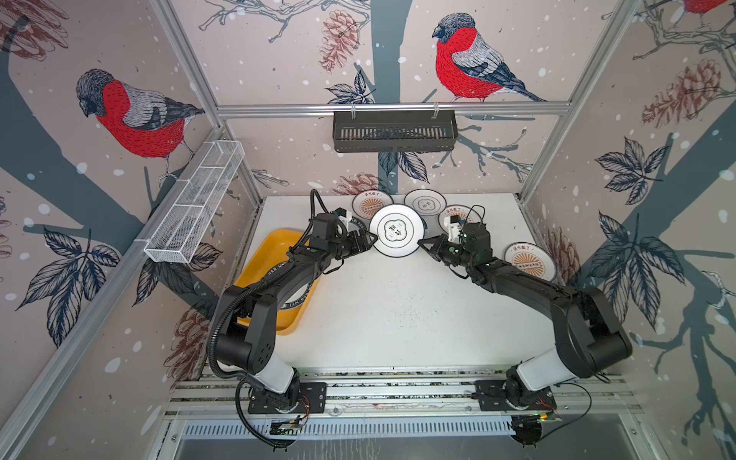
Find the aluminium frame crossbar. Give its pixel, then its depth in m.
(364, 109), 0.938 m
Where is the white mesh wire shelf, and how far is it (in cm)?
(214, 167), 89.3 cm
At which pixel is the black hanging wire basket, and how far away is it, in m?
(372, 133), 1.068 m
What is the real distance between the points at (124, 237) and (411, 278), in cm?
79.7
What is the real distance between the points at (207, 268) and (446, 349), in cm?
80.8
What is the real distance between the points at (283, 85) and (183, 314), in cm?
76.5
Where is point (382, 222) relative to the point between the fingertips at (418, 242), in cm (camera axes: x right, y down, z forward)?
-11.2, -6.3, 3.2
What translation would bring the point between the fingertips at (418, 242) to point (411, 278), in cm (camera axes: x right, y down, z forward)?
-1.0, 13.7, 10.5
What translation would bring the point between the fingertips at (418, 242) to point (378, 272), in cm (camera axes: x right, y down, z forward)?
-12.4, 11.5, 10.4
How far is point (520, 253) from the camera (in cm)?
103.0
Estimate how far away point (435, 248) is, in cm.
77.3
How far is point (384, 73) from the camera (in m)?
0.89
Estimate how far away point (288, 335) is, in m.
0.84
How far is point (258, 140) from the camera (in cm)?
106.0
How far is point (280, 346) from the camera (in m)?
0.83
